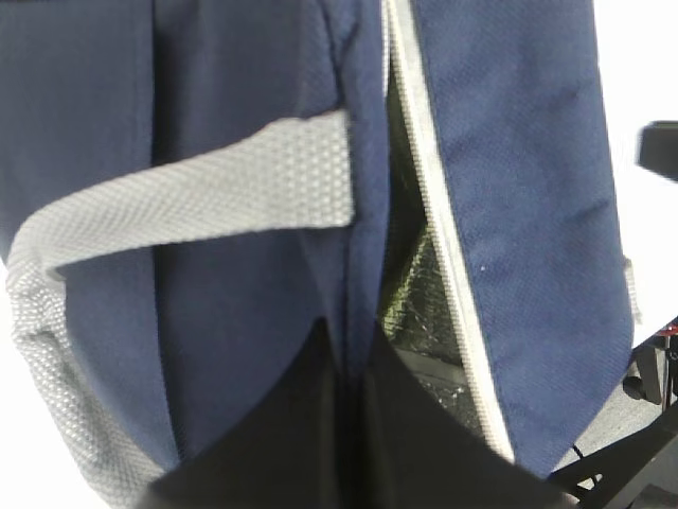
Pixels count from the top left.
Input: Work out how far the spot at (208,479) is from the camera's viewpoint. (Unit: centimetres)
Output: 5.9 cm.
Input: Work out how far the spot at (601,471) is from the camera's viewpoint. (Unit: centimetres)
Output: 51.1 cm.
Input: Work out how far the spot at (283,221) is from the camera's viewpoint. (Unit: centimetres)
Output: 10.0 cm.
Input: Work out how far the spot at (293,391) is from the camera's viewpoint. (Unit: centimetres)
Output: 8.5 cm.
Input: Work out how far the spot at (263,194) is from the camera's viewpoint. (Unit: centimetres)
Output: 10.1 cm.
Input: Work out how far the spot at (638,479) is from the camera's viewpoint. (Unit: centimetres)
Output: 48.4 cm.
